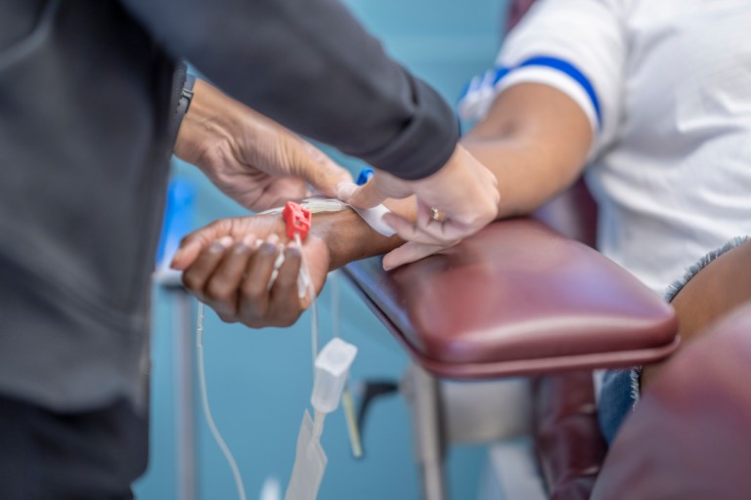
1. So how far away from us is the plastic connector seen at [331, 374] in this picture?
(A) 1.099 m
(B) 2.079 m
A
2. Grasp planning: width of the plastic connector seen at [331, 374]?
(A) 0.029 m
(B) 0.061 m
A
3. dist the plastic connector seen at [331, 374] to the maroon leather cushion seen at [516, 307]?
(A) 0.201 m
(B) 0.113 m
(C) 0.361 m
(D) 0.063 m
A
